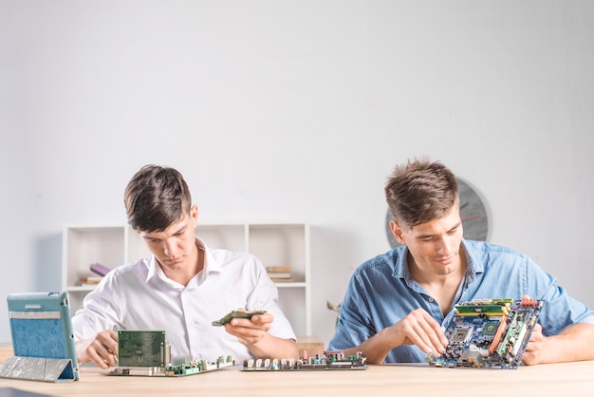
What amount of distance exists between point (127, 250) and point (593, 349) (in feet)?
9.34

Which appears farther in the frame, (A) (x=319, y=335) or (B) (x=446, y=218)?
(A) (x=319, y=335)

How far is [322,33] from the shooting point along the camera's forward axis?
178 inches

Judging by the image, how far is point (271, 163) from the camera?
4.44m

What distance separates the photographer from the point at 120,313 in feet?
7.94

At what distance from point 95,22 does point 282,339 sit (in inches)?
123

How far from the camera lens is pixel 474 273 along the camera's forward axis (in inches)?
86.0

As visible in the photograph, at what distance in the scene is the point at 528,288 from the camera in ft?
7.21

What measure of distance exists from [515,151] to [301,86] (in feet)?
4.66

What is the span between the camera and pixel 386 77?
448 cm

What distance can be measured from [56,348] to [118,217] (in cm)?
271

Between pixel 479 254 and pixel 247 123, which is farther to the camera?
pixel 247 123

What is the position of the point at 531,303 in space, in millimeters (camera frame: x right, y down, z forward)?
(621, 277, 1856)

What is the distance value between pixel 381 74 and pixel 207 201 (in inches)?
54.1

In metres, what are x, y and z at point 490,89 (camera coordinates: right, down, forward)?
(1.23, -0.69, 4.48)

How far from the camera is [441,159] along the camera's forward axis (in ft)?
14.5

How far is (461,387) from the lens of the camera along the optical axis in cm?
146

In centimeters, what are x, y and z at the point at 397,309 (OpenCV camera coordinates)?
(32, 35, 225)

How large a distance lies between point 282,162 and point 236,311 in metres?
2.71

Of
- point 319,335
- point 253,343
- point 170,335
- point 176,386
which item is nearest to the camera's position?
point 176,386

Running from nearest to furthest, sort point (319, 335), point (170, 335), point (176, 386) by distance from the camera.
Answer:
point (176, 386)
point (170, 335)
point (319, 335)

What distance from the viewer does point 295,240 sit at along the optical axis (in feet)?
14.3
